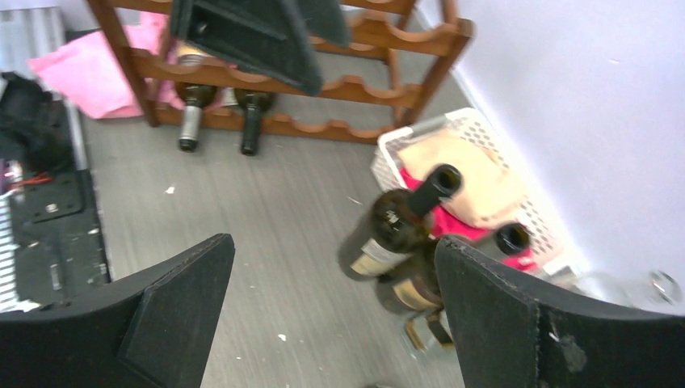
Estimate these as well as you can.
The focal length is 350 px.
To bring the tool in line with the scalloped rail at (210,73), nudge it left.
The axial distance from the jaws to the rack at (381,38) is 0.33 m.
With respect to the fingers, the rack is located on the right.
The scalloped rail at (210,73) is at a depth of 0.47 m.
